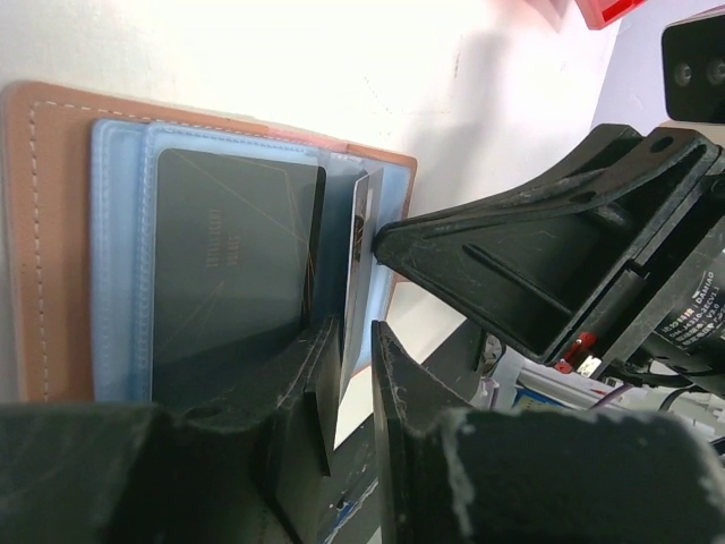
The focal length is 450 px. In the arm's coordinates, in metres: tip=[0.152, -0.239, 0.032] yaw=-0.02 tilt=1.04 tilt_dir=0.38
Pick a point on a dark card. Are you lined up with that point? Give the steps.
Dark card: at (232, 272)
Going straight down, the gripper lands at: (301, 302)
Gap right in the image: about -0.027 m
Gap up in the image: about 0.026 m
Image right, in the arm's axes = (cos(yaw), sin(yaw)) = (cos(-0.02), sin(-0.02)) = (1.000, -0.020)
Image up, in the arm's axes = (-sin(yaw), cos(yaw)) = (0.020, 1.000)
Move = gap right * image right + gap up * image up = -0.027 * (1.000, -0.020) + 0.026 * (0.020, 1.000) = (-0.026, 0.027) m
Goal = tip + move = (0.152, -0.239) + (-0.026, 0.027) = (0.126, -0.212) m
Distance to move = sqrt((-0.026)^2 + 0.027^2) = 0.037 m
Lined up (within 0.02 m)? 0.037 >= 0.02, so no
